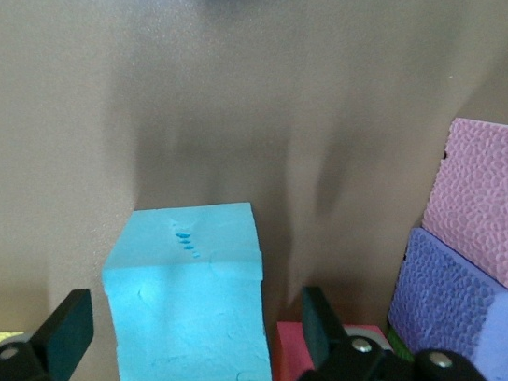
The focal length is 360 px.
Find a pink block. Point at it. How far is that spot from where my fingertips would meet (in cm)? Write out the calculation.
Where the fingertips would meet: at (198, 293), depth ≈ 16.4 cm
Pink block: at (477, 185), depth ≈ 15.8 cm
Ahead = object depth − fingertip depth = 15.8 − 16.4 = -0.6 cm
Right of the fingertips ≈ 12.3 cm
Down from the fingertips ≈ -4.9 cm
Straight-line distance = √(ahead² + right² + down²) = √((-0.6)² + 12.3² + (-4.9)²) = 13.3 cm
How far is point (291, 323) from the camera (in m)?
0.206
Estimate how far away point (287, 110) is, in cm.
17.7
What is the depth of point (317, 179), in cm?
18.6
